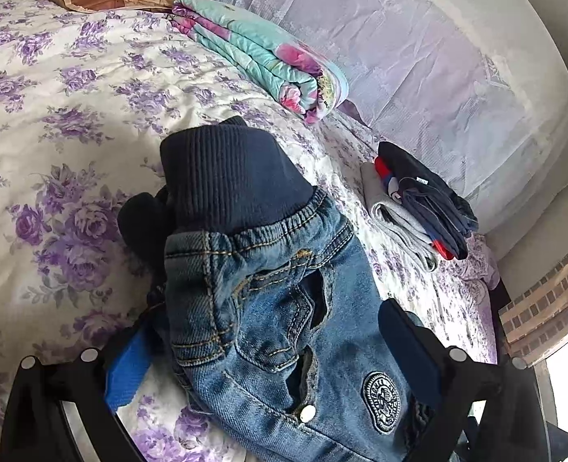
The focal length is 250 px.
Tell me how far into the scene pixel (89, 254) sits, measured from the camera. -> About 9.5 cm
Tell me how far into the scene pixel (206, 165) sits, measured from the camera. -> About 8.9 cm
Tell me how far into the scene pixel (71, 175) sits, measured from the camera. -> About 10.4 cm
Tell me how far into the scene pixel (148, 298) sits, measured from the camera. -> About 10.3 cm
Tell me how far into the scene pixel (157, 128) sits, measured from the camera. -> About 18.5 cm
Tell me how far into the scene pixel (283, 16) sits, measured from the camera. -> About 65.2 cm
